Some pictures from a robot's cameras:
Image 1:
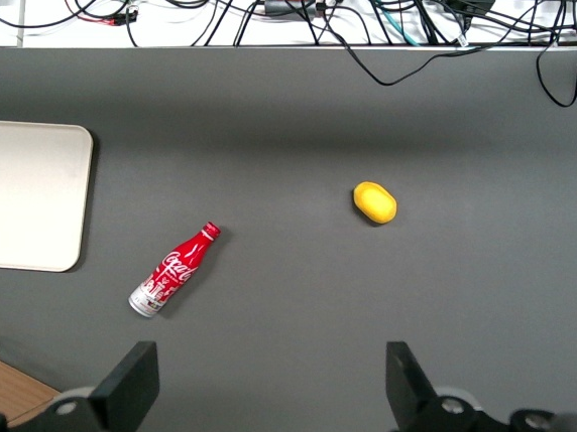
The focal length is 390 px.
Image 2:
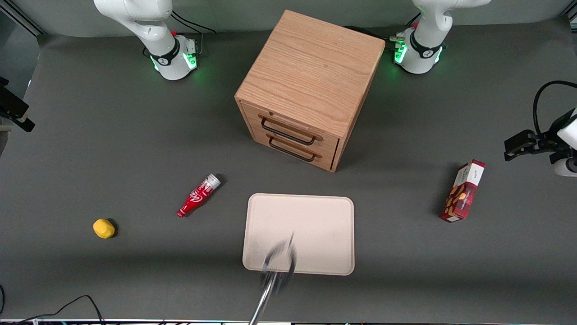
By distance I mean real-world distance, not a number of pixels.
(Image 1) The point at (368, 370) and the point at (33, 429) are twenty-five inches apart.
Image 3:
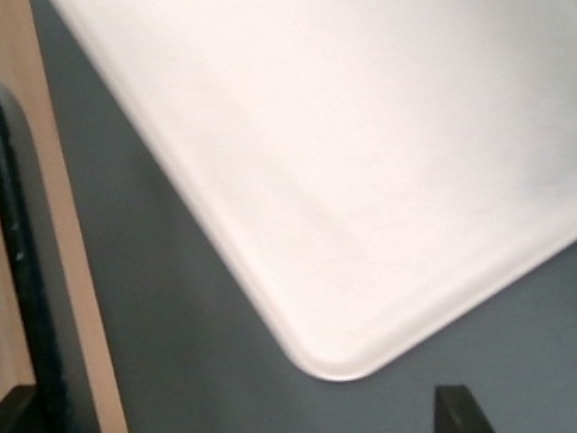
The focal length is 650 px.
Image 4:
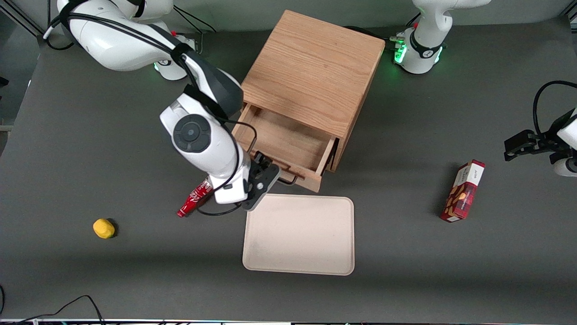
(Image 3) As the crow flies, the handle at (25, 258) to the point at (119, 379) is twelve inches.
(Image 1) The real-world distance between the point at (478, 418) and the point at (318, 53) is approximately twenty-nine inches.
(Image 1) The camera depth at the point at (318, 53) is twenty-nine inches.
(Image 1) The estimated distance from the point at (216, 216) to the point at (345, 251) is nine inches.
